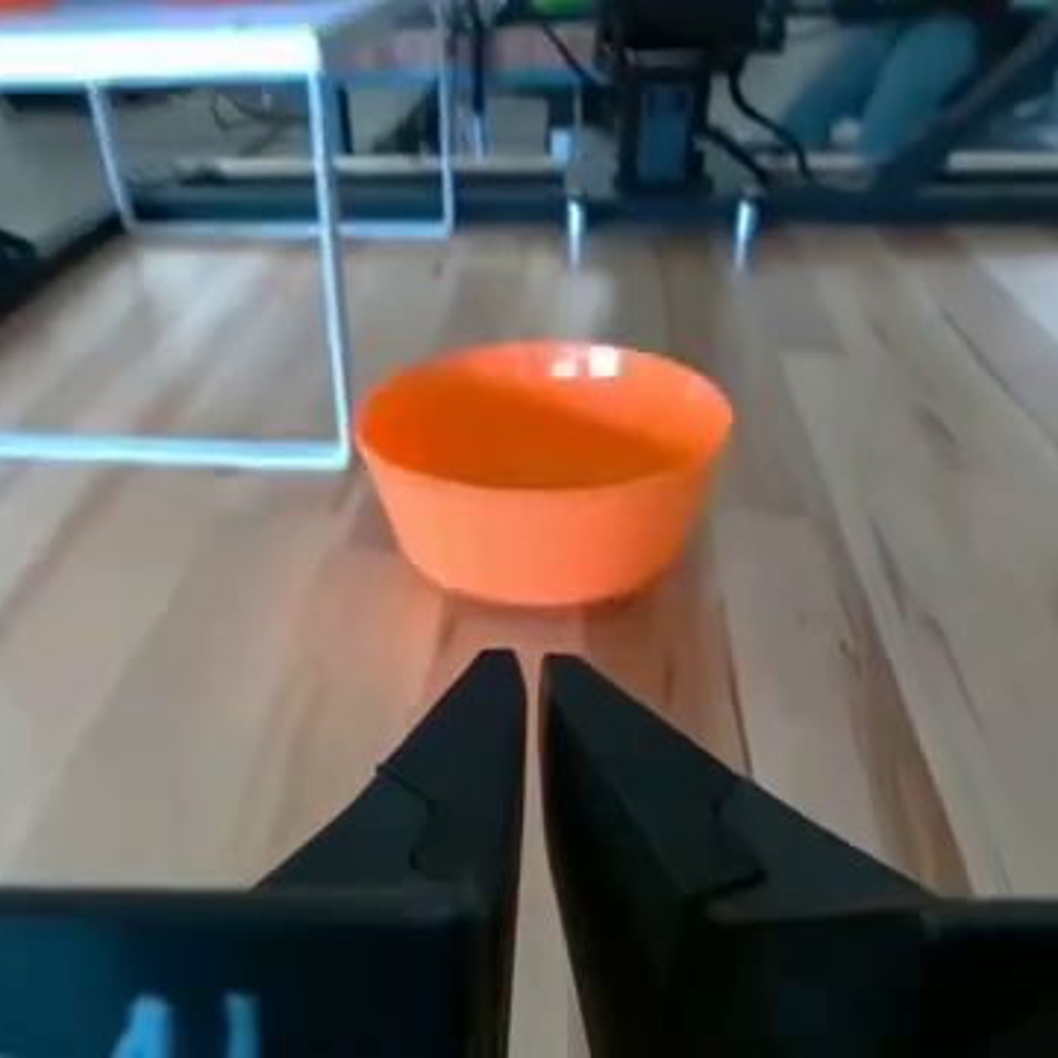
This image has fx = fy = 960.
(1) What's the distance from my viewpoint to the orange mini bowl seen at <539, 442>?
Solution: Approximately 13.0 in.
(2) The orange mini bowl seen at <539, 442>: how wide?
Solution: Approximately 3.7 in.
